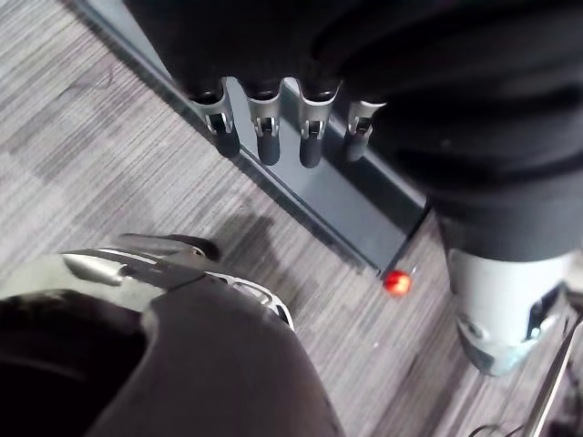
Between the spot at pixel x=196, y=100 and the spot at pixel x=156, y=136, the one closer to the camera is the spot at pixel x=196, y=100.
The distance of the spot at pixel x=506, y=219 from the grey striped carpet floor at x=82, y=155 is about 668 mm.
The camera sees the grey striped carpet floor at x=82, y=155 at a depth of 529 mm.
